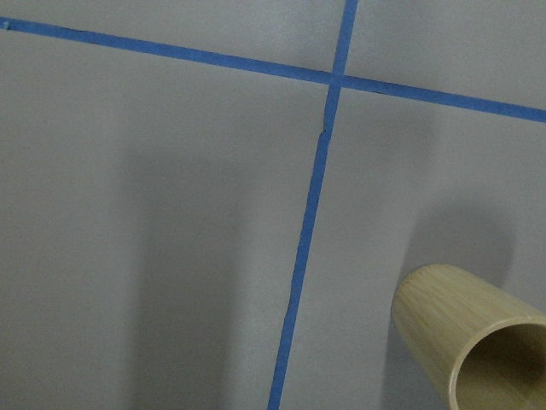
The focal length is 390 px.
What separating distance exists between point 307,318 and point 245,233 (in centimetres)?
9.1

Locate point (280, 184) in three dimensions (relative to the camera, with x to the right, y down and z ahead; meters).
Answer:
(0.005, -0.017, 0.335)

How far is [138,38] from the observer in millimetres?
334

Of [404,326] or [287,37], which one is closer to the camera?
[404,326]

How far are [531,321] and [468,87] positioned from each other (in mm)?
195

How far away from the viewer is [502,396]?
266 millimetres

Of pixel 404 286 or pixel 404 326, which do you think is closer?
pixel 404 326

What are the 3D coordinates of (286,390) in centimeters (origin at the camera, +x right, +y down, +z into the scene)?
(1.1, 16.3, 34.5)

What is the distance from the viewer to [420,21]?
1.063 ft

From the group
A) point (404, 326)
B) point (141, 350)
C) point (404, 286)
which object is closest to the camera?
point (404, 326)

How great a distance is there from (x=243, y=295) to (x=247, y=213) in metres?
0.072

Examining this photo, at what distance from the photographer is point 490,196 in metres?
0.329

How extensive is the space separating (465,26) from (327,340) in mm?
287

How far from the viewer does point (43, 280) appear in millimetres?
347

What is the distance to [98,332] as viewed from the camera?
1.141ft

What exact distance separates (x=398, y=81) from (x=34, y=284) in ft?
1.181

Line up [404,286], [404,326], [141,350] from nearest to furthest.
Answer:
1. [404,326]
2. [404,286]
3. [141,350]

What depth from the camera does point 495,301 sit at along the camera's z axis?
24.7 centimetres

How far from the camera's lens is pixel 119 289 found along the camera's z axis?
345 millimetres

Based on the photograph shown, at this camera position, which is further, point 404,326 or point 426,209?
point 426,209

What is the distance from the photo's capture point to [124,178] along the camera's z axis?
0.340 metres

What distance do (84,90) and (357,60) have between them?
0.233 meters

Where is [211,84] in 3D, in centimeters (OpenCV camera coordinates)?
(-5.3, -10.1, 33.3)
